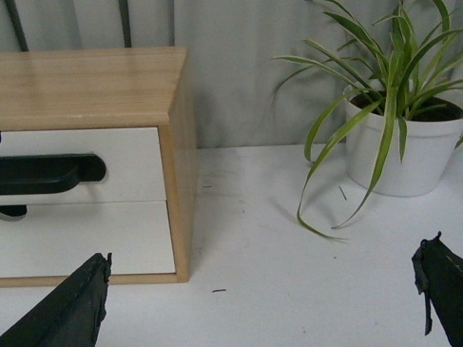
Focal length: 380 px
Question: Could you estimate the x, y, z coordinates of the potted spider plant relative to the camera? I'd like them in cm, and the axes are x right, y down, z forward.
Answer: [21.2, -3.0, 47.2]

